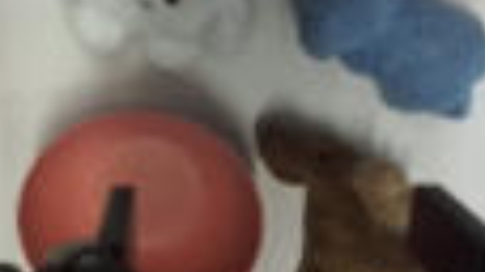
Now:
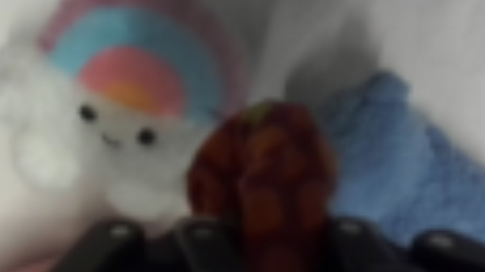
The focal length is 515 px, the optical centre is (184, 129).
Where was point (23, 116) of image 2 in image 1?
out of view
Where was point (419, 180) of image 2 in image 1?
[392, 15]
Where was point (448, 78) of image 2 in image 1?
out of view
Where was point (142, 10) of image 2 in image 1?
out of view
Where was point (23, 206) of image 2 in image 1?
[81, 76]
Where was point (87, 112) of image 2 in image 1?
out of view
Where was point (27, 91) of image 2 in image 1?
out of view
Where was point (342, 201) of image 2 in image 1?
[327, 31]
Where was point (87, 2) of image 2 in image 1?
out of view
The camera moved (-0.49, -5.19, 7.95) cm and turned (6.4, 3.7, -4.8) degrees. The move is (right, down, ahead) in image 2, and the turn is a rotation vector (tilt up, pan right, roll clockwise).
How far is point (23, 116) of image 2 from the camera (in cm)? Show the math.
In image 1: out of view, so can't triangulate
Estimated depth ≈ 24.7 cm
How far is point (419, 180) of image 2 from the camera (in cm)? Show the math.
In image 1: (392, 15)
Lens distortion: small
With the camera's turn undone = (392, 15) rotated by (-6.4, -3.7, 4.8) degrees = (357, 92)
Disparity in y = 92 - 180 = -88 px
Pixels from centre = 92 - 129 = -37 px
Depth = (focal length * move down - pixels from centre * move ahead) / disparity = (515 * (-5.19) - (-37) * 7.95) / (-88) = (-2672.85 - (-294.15)) / (-88) = -2378.7 / (-88) = 27.0 cm
